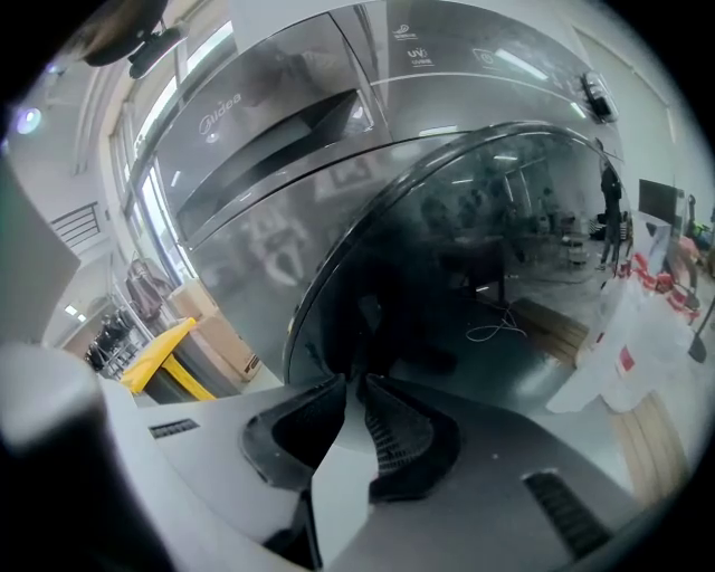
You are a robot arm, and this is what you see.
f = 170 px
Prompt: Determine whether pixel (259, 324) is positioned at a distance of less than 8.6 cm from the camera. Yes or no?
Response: No.

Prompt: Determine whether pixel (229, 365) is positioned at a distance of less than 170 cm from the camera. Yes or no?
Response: Yes.

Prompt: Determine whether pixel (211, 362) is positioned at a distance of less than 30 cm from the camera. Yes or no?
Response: No.

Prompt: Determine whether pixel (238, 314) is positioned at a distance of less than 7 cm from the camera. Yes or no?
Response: No.

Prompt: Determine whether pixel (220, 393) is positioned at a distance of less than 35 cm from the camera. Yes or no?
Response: No.

